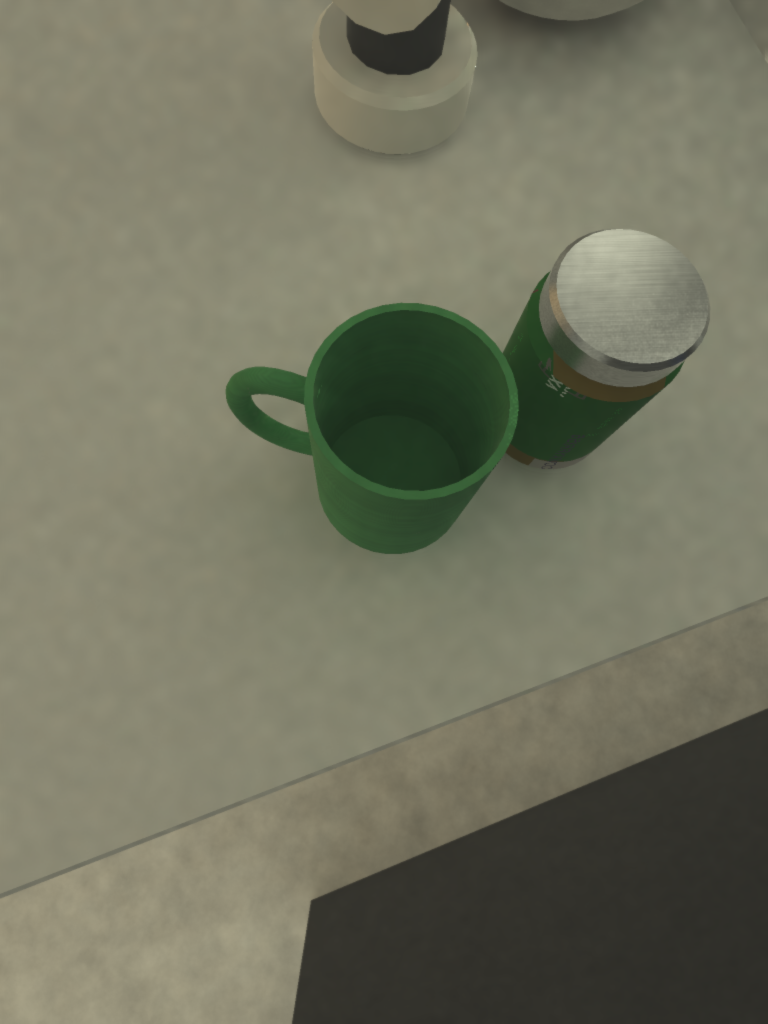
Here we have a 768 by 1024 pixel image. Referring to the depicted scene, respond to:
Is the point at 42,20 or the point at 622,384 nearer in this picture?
the point at 622,384

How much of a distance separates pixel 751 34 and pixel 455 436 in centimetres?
36.4

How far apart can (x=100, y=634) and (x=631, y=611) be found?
0.804ft

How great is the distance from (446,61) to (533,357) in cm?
20.8

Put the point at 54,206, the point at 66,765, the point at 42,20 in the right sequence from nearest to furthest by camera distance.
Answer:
the point at 66,765 < the point at 54,206 < the point at 42,20

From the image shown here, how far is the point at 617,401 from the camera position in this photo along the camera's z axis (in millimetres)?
214

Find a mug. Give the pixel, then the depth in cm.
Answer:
[393, 421], 28.9 cm

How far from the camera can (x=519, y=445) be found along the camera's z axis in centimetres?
27.2

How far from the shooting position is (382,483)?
0.28 m

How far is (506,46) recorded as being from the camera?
36.6 centimetres

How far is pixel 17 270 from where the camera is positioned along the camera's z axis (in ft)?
0.99

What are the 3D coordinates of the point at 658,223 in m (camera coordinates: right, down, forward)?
(0.160, -0.168, 0.337)

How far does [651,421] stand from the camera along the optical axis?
0.30 meters

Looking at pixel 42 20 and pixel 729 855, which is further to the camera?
pixel 729 855

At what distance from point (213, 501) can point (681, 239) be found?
30.2 centimetres

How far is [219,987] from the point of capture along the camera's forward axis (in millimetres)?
1003

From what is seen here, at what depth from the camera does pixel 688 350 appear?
19.9 centimetres

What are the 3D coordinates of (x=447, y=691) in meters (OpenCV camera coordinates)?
(0.029, 0.081, 0.261)
